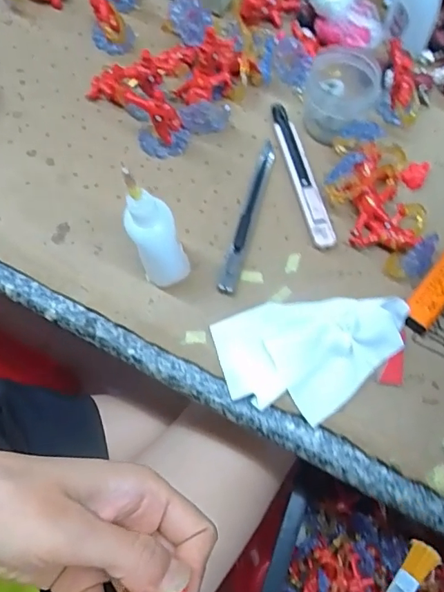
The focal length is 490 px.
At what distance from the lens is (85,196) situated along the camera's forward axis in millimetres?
385

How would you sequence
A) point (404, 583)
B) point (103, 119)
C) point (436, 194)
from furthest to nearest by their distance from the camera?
point (103, 119)
point (436, 194)
point (404, 583)

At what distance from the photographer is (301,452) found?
308mm

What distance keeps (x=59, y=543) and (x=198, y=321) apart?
0.584 feet

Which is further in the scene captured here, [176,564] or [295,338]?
[295,338]

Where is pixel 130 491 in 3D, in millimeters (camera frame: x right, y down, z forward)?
(-39, 85, 208)

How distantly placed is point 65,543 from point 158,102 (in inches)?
11.36

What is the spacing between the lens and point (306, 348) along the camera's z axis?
310 mm

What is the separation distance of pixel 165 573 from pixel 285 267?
0.218 m

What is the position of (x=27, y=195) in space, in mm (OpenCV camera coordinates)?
(-144, -73, 388)

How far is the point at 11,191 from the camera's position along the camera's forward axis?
0.389 meters

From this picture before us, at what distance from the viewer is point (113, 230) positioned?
1.200ft

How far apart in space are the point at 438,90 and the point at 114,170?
0.272m

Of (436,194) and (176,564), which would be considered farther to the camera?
(436,194)

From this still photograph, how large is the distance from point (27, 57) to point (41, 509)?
389mm

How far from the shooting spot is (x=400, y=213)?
1.167 feet

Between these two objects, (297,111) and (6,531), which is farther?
(297,111)

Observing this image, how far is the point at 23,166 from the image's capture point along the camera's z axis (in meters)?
0.399

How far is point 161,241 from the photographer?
0.311 meters

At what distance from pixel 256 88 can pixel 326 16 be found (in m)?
0.077

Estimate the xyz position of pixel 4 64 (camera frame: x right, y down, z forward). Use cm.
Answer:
(-17.8, -18.9, 44.1)

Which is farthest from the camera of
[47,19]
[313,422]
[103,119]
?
[47,19]

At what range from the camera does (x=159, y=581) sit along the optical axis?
0.612 feet
